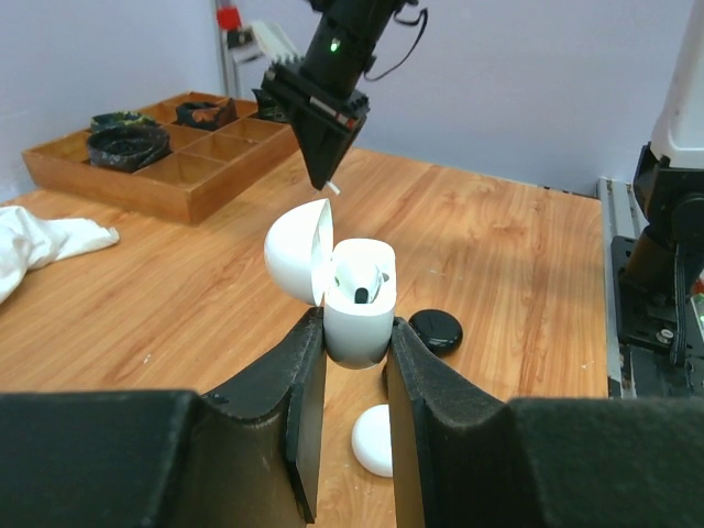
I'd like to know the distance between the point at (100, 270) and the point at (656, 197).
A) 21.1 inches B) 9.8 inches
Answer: A)
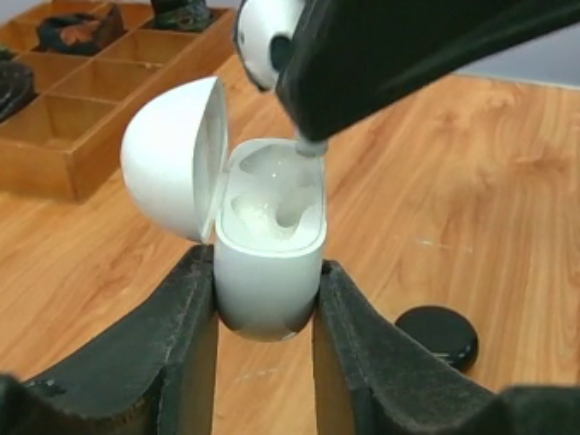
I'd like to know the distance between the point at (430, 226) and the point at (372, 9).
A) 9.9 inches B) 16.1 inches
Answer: B)
